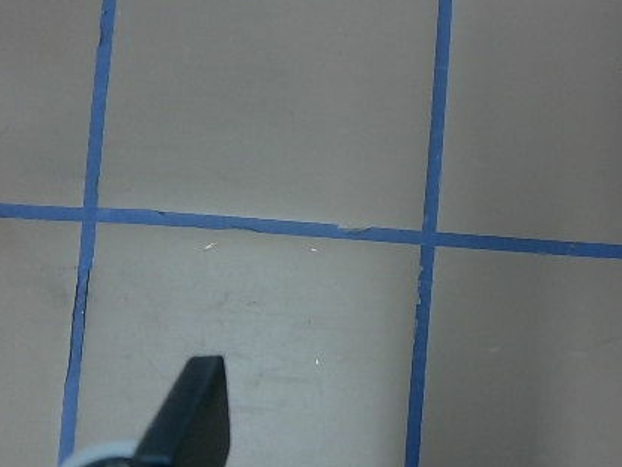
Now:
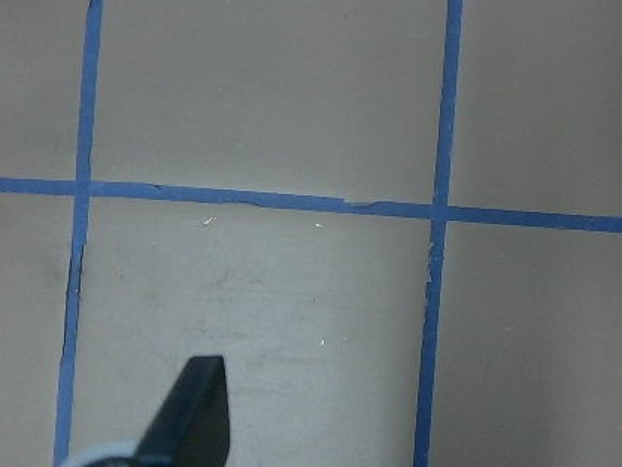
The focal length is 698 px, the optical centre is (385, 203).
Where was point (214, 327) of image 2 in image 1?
[213, 347]
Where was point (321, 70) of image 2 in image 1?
[317, 104]
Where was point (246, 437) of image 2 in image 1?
[244, 454]
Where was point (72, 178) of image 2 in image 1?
[80, 205]
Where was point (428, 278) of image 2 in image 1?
[418, 300]
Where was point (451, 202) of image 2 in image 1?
[439, 228]
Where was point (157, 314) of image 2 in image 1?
[159, 334]
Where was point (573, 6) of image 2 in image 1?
[553, 46]
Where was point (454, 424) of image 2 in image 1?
[442, 441]
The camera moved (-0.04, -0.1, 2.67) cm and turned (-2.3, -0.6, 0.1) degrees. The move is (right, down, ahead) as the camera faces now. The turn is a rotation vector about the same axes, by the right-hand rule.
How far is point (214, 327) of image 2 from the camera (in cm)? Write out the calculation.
Same point in image 1: (213, 347)
Lens distortion: small
Without the rotation = (213, 347) rotated by (2.3, 0.6, -0.1) degrees = (222, 318)
Parallax in y = 318 - 327 = -9 px, too small to triangulate
Depth by eye: about 46.3 cm
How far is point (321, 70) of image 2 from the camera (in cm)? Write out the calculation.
Same point in image 1: (317, 104)
Lens distortion: small
Without the rotation = (317, 104) rotated by (2.3, 0.6, -0.1) degrees = (324, 75)
Parallax in y = 75 - 70 = 5 px, too small to triangulate
Depth by eye: about 46.2 cm
